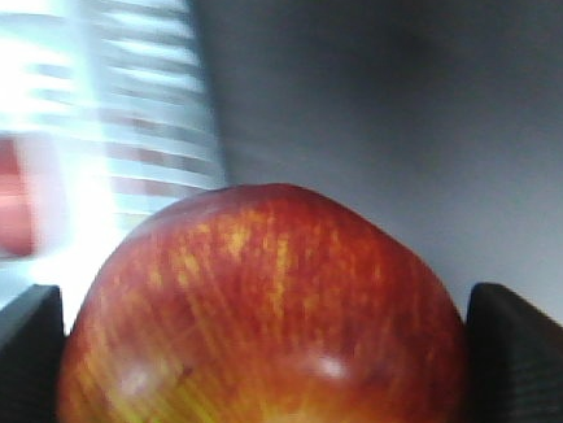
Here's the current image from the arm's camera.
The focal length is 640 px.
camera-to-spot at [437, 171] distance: 33.1 cm
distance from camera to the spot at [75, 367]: 10.1 cm
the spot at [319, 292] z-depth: 10.0 cm
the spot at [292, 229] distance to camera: 10.9 cm
